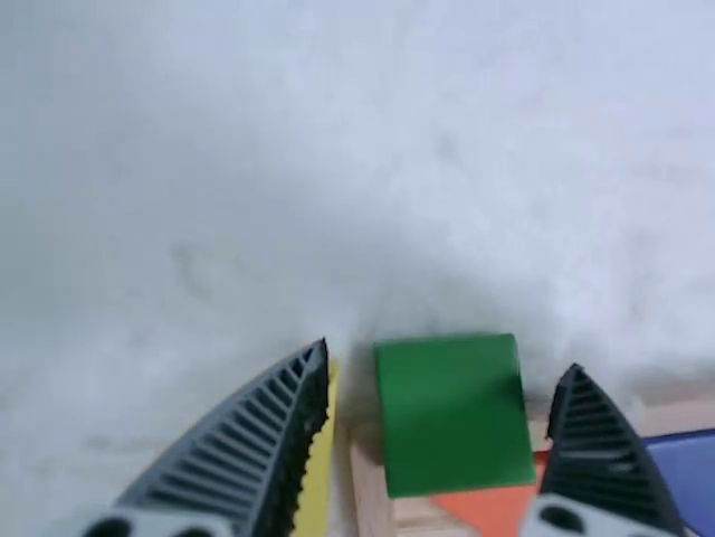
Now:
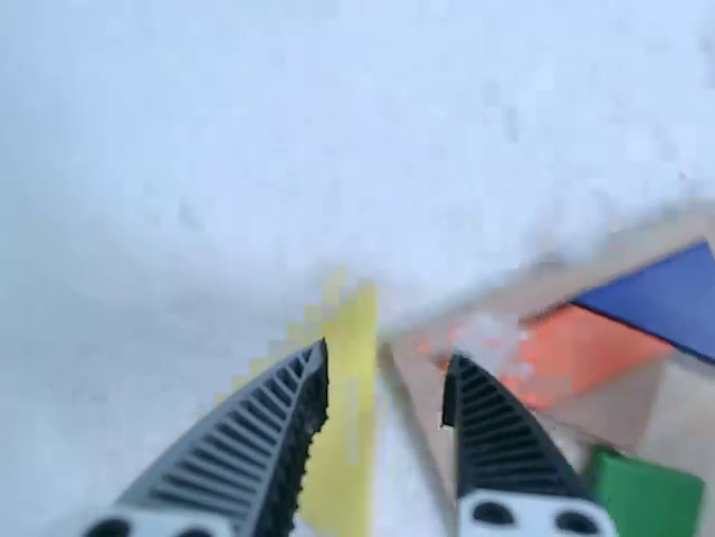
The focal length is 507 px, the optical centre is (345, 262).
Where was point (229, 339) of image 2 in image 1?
hidden
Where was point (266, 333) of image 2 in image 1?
hidden
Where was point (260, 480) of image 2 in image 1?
on the gripper
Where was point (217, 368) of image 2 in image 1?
hidden
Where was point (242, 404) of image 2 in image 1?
on the gripper
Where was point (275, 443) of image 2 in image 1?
on the gripper
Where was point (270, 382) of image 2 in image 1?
on the gripper
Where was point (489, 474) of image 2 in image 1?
on the gripper
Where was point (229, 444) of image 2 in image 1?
on the gripper
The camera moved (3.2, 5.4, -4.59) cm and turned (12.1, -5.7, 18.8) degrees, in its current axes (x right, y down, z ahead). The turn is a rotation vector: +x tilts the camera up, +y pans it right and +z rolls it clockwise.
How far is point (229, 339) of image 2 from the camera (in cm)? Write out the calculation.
Match in image 1: hidden, so can't triangulate
Depth: about 16.4 cm
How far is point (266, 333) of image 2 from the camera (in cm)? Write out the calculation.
Match in image 1: hidden, so can't triangulate
Depth: about 16.3 cm
